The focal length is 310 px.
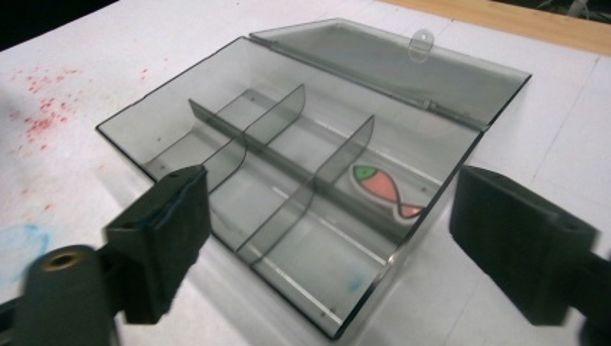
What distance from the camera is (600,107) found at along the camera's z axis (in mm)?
217

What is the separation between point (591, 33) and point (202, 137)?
0.379 meters

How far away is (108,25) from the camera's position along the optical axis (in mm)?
375

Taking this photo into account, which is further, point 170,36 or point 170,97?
point 170,36

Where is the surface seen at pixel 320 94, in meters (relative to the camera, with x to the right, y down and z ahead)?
(0.011, -0.055, 0.222)

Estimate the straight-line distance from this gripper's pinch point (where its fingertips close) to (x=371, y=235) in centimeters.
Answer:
7.1

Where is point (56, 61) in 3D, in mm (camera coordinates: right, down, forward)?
(-266, -119, 333)

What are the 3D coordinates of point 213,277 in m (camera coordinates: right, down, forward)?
(-0.049, 0.056, 0.168)

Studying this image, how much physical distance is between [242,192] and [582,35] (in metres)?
0.358

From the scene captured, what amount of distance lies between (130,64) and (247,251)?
0.265 metres

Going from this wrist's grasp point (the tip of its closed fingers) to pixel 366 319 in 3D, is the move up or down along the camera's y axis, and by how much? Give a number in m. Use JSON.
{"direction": "down", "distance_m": 0.063}

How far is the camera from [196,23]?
356 mm

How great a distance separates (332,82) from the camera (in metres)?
0.208

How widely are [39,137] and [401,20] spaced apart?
0.346 m

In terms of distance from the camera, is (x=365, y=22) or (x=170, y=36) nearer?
(x=365, y=22)

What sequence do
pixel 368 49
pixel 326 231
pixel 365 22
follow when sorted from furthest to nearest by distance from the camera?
pixel 365 22 → pixel 368 49 → pixel 326 231

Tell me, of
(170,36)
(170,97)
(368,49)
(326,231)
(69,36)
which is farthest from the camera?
(69,36)

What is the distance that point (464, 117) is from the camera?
0.539ft

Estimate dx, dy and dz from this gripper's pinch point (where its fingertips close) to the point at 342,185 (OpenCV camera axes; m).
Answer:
(0.014, 0.001, 0.081)

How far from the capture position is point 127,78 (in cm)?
29.9

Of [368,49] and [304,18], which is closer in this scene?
[368,49]

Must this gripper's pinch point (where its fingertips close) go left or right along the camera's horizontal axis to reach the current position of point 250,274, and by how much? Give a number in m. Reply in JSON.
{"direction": "left", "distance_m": 0.038}

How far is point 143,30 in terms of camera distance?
0.358 m

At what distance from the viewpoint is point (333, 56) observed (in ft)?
0.932

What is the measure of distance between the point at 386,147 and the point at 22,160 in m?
0.275

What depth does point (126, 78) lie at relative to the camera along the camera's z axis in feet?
0.984

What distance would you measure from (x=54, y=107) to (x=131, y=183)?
5.65 inches
